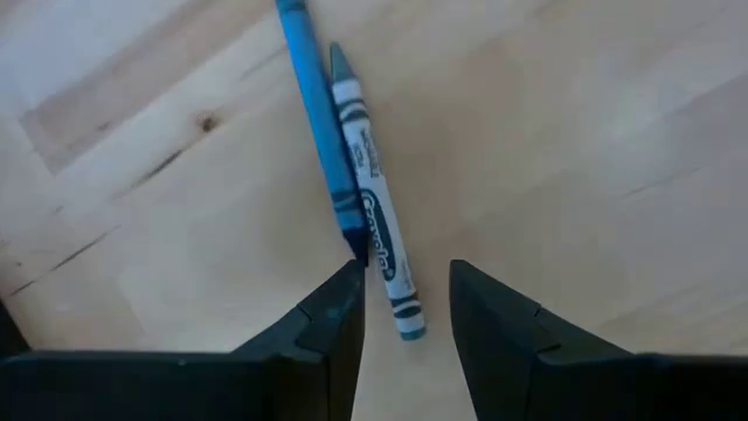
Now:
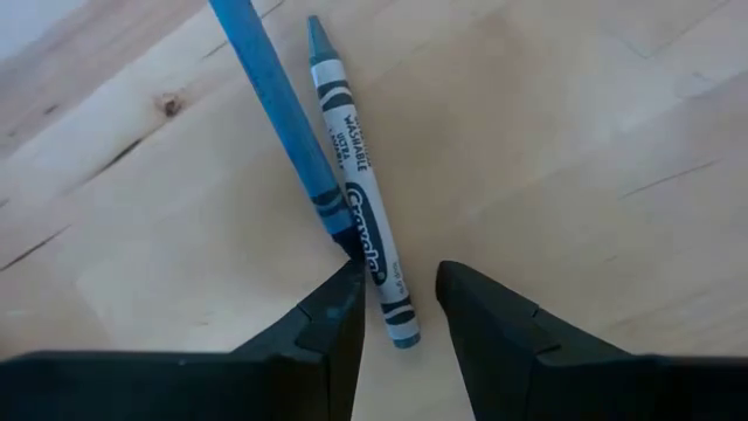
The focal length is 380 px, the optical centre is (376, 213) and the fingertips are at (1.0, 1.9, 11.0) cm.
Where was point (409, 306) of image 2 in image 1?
[416, 301]
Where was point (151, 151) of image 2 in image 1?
[189, 162]
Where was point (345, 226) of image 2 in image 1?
[357, 224]
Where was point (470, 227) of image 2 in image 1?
[471, 228]
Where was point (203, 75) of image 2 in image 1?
[238, 94]
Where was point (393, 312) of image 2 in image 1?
[400, 307]
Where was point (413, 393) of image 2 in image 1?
[418, 384]
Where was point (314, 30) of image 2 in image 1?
[335, 55]
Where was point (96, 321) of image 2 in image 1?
[133, 317]
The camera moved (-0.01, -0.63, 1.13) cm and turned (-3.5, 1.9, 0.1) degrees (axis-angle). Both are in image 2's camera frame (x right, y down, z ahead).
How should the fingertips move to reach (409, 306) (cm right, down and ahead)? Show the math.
Match in image 1: (416, 301)
Lens distortion: small
With the camera's turn undone = (416, 301) rotated by (3.5, -1.9, -0.1) degrees = (403, 277)
Parallax in y = 277 - 306 = -29 px
Pixels from centre = 277 - 213 = 64 px
Depth = (focal length × move down - pixels from centre × move ahead) / parallax = (380 × (-0.63) - 64 × 1.13) / (-29) = (-239.4 - 72.32) / (-29) = -311.72 / (-29) = 10.7 cm
Right of the camera = (x - centre x) × depth / focal length = (409 - 376) × 10.7 / 380 = 0.9 cm
Down from the camera = (y - centre y) × depth / focal length = (306 - 213) × 10.7 / 380 = 2.6 cm
Offset = (right, down, depth) - fingertips = (0.9, 2.6, 10.7) - (1.0, 1.9, 11.0) = (-0.1, 0.7, -0.3) cm
Between the fingers? yes
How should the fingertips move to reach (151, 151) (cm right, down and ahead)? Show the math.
Match in image 1: (189, 162)
Lens distortion: small
With the camera's turn undone = (189, 162) rotated by (3.5, -1.9, -0.1) degrees = (171, 137)
Parallax in x = 171 - 151 = 20 px
Pixels from centre = 171 - 376 = -205 px
Depth = (focal length × move right - pixels from centre × move ahead) / parallax = (380 × (-0.01) - (-205) × 1.13) / 20 = (-3.8 - (-231.65)) / 20 = 227.85 / 20 = 11.4 cm
Right of the camera = (x - centre x) × depth / focal length = (151 - 376) × 11.4 / 380 = -6.8 cm
Down from the camera = (y - centre y) × depth / focal length = (151 - 213) × 11.4 / 380 = -1.9 cm
Offset = (right, down, depth) - fingertips = (-6.8, -1.9, 11.4) - (1.0, 1.9, 11.0) = (-7.8, -3.8, 0.4) cm
Between the fingers? no
